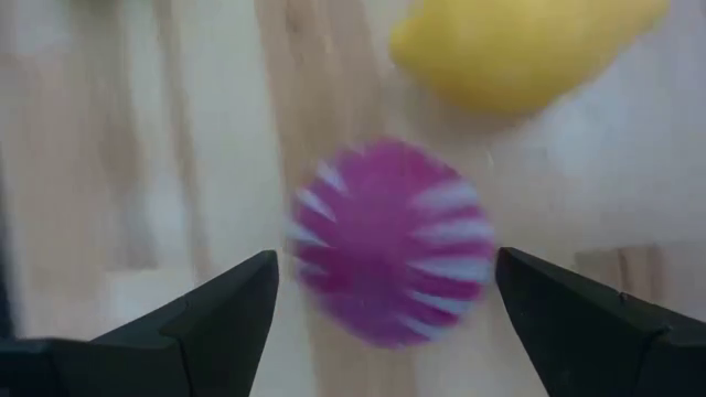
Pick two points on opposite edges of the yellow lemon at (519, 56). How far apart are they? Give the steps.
True span ≈ 5.3 cm
Endpoints: (393, 56), (613, 56)
Span in pixels = 613 - 393 = 220 px
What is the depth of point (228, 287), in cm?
7.8
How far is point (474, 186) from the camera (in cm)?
11.6
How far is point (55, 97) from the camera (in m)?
0.156
